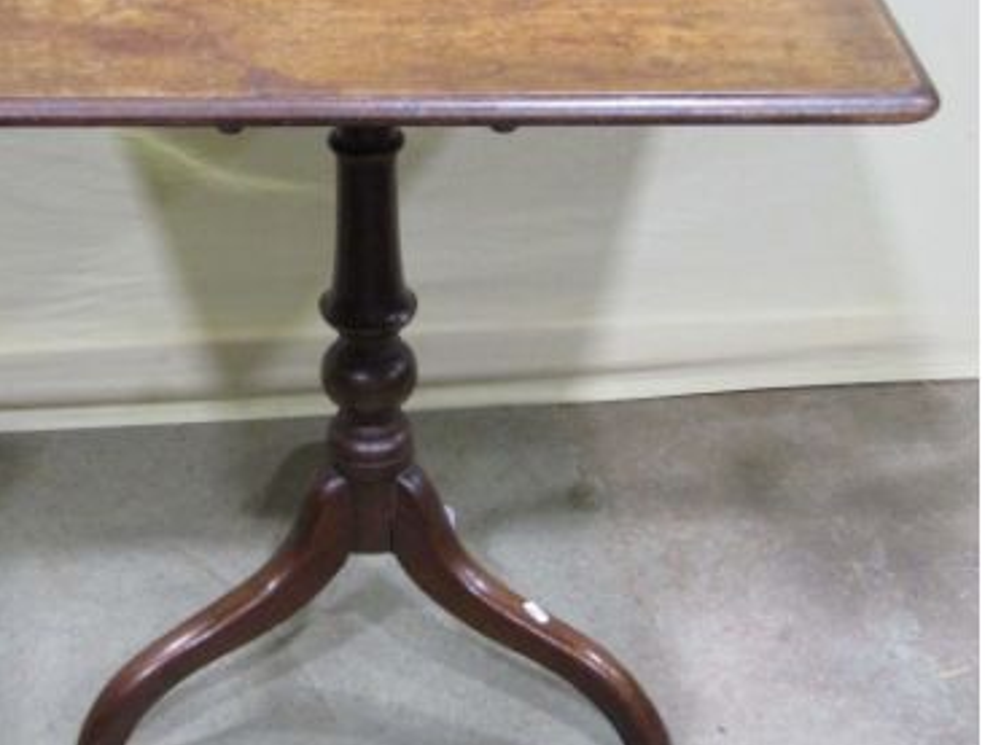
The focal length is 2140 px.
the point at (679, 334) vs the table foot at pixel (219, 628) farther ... The point at (679, 334)
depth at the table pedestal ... 1.80 m
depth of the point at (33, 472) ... 2.16 m
